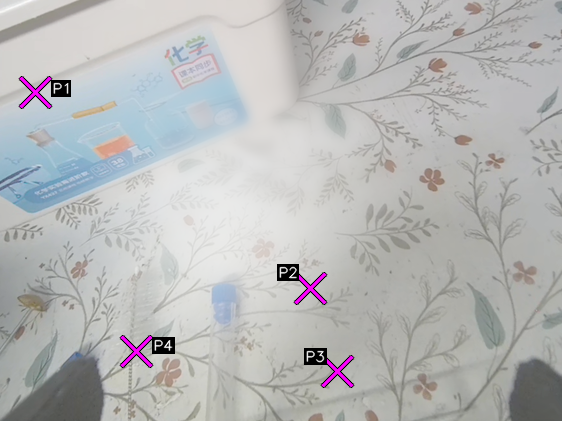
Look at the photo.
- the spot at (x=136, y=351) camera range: 29.8 centimeters
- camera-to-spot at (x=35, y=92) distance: 25.4 centimeters
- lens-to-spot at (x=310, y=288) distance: 28.8 centimeters
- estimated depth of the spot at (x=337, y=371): 26.4 centimeters
